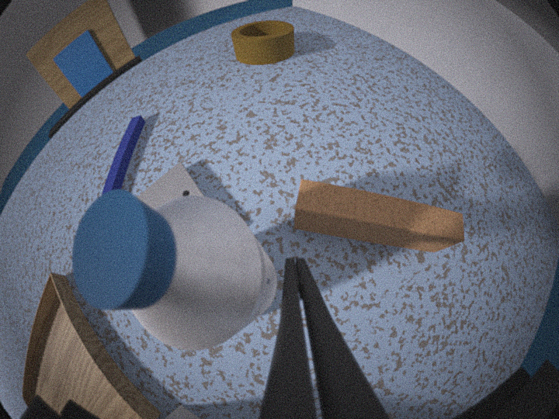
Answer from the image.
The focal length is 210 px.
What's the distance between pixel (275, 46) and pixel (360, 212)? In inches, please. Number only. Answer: 11
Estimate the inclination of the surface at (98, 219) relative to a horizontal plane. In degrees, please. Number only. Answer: 0
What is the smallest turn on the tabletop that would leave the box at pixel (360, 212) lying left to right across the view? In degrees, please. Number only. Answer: 12
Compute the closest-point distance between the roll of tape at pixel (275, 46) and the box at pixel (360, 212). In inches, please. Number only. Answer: 10
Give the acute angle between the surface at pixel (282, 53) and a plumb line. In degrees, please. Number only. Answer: 0
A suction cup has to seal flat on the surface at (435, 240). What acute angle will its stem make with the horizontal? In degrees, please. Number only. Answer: 0
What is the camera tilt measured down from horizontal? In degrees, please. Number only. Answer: 68
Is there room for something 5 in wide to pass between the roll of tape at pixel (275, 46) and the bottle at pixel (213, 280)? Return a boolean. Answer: True
